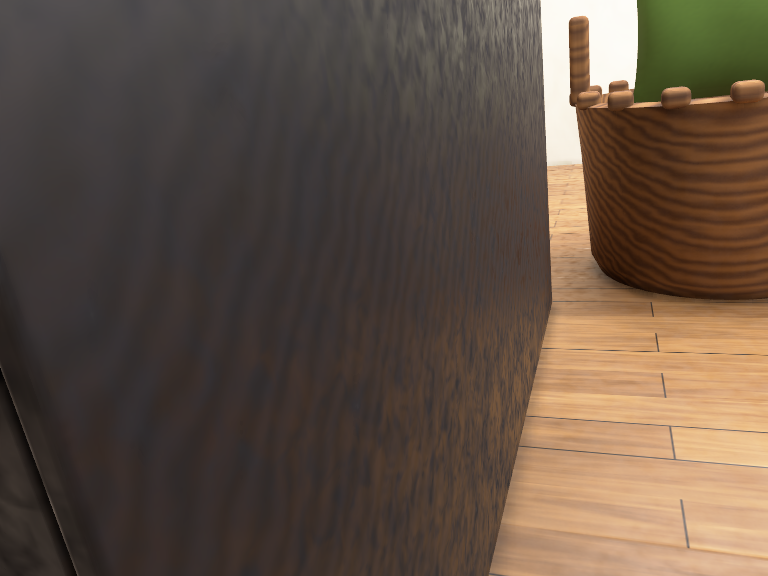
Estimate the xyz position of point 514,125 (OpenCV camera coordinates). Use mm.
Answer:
(292, -364, 1364)

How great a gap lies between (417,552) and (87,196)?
0.564m

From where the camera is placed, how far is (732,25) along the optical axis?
210.5cm

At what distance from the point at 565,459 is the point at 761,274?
109.1 centimetres

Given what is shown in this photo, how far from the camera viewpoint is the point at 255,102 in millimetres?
374

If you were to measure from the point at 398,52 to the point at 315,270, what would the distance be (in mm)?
296

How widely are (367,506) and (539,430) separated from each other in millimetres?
1011

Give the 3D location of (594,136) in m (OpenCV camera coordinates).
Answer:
(0.744, -0.535, 2.154)

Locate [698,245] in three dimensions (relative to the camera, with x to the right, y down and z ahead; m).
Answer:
(1.020, -0.138, 1.977)

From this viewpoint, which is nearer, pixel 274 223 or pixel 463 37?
pixel 274 223

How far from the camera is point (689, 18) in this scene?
7.029ft

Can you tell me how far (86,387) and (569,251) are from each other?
2673 mm

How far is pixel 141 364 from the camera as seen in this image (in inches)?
11.14

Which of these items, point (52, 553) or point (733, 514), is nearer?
point (52, 553)

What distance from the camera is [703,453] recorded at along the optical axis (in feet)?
4.287

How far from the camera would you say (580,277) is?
2410mm

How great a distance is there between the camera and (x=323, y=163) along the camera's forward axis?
0.462 m

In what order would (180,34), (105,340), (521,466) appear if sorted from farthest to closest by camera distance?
(521,466), (180,34), (105,340)

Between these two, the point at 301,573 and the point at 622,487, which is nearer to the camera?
the point at 301,573

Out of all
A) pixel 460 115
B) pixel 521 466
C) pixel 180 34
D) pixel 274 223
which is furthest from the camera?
pixel 521 466

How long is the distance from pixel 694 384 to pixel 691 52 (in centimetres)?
128.3

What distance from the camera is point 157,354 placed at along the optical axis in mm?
293

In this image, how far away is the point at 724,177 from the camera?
6.103ft
